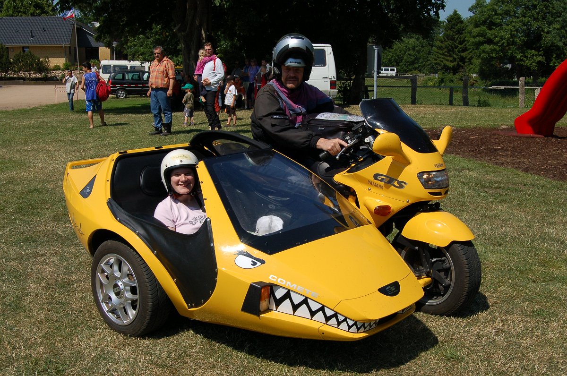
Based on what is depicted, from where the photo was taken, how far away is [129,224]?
12.3ft

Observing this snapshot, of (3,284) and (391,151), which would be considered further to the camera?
(3,284)

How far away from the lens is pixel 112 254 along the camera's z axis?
151 inches

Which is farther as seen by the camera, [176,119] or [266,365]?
[176,119]

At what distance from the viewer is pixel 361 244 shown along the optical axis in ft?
11.5

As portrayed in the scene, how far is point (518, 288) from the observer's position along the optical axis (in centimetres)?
461

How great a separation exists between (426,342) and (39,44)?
77.0 metres

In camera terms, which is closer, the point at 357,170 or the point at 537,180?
the point at 357,170

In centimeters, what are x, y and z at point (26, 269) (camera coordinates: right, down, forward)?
(-234, 74, 505)

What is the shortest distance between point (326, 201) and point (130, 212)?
4.94 ft

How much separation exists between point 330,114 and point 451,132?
0.97 m

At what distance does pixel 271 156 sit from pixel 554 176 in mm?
6806

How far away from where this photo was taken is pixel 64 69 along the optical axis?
64.9 metres

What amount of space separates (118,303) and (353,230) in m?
1.71

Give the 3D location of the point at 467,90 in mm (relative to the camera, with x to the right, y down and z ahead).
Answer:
(8399, -4464, 25344)

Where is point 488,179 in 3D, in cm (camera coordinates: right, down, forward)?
(326, -14, 880)

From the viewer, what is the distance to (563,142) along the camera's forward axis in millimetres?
12500

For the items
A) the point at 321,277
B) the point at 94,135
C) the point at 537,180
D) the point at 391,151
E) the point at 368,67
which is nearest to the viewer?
the point at 321,277

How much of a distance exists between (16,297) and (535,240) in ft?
16.4

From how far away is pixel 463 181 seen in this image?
28.2 ft

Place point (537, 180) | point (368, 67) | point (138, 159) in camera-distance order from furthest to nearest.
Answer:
point (368, 67), point (537, 180), point (138, 159)

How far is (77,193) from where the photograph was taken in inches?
172

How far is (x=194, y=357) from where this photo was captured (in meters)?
3.52
